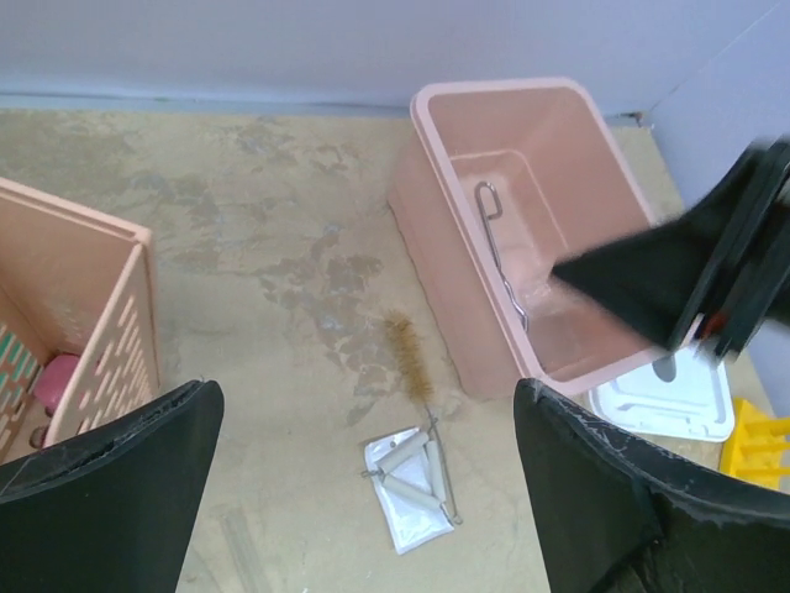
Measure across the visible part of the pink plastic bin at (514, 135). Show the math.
Real size: about 28.9 cm
Edge pixels: (469, 83), (591, 387)
Size in the image = sqrt((591 - 469)^2 + (387 - 83)^2) = 328 px
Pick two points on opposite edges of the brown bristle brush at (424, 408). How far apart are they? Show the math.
Real size: about 21.0 cm
Edge pixels: (395, 310), (458, 524)
Size in the image = sqrt((458 - 395)^2 + (524 - 310)^2) = 223 px
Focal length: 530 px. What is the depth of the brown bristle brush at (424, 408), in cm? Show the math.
Depth = focal length * real size / size in the image = 530 * 21.0 / 223 = 49.9 cm
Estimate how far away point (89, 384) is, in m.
0.192
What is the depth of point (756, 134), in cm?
69.8
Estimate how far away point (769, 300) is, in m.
0.223
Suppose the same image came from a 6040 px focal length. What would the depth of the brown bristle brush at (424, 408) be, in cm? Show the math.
Depth = focal length * real size / size in the image = 6040 * 21.0 / 223 = 568.8 cm
